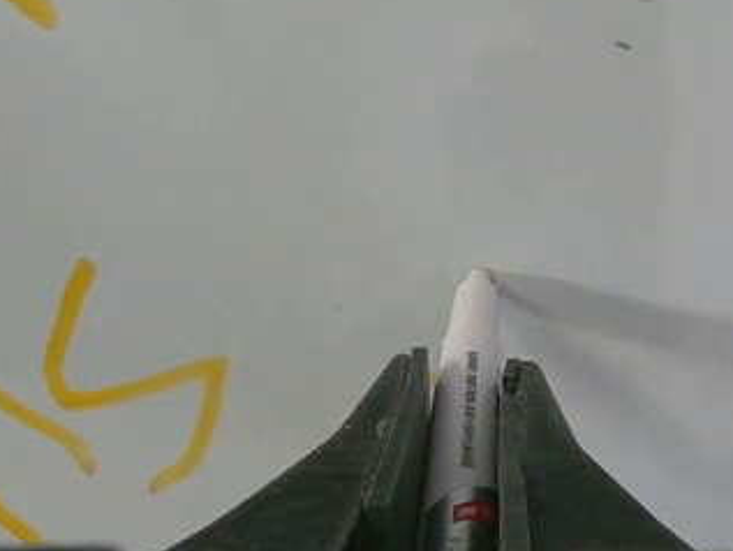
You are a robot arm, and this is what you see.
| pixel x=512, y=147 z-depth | 17 cm |
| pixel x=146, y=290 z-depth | 19 cm |
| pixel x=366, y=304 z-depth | 19 cm |
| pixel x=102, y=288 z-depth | 20 cm |
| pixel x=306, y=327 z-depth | 19 cm |
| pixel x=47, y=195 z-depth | 19 cm |
